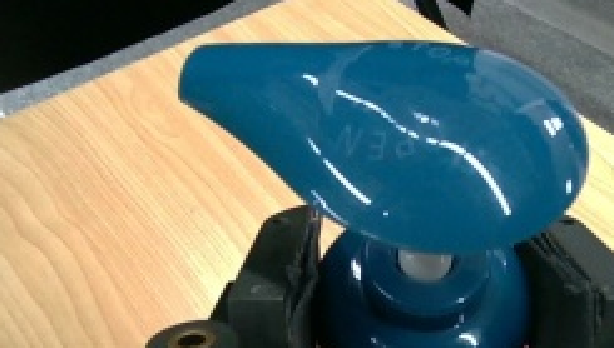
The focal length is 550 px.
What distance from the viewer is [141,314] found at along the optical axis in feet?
1.099

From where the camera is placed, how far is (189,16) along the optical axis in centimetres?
151.3

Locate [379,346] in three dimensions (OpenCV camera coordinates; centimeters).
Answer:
(1.0, 2.4, 7.5)

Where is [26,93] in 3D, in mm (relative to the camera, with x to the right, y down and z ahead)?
(-747, -212, 1579)

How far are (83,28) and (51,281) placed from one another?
1.149 m

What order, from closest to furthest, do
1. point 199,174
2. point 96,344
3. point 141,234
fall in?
point 96,344
point 141,234
point 199,174

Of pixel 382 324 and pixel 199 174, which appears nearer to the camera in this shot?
pixel 382 324

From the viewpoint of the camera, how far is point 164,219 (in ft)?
1.262

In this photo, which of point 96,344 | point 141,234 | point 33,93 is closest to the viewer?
point 96,344

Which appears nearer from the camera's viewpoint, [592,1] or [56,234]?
[56,234]

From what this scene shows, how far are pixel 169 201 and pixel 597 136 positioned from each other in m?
0.329

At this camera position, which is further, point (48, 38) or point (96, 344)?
point (48, 38)

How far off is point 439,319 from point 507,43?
1.701m

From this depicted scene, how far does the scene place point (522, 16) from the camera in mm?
1699

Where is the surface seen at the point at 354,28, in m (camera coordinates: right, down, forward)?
(0.047, -0.137, 0.528)

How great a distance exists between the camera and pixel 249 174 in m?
0.409

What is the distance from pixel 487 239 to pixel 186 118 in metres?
0.419

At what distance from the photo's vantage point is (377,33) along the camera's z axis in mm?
522

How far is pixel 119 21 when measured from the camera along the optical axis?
1.412m

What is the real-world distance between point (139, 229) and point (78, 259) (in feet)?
0.134

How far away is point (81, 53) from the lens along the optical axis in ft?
4.593

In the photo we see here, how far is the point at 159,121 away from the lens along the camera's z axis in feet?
1.494
